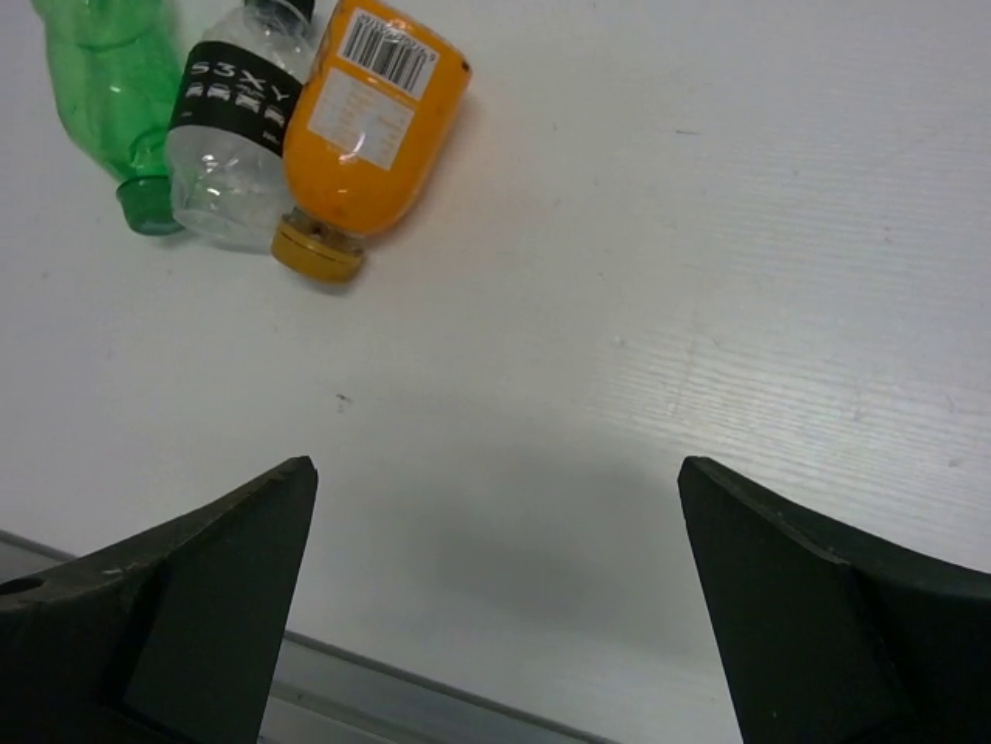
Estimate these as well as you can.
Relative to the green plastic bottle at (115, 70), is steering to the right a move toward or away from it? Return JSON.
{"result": "away from"}
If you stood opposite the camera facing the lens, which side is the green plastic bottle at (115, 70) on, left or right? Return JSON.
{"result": "right"}
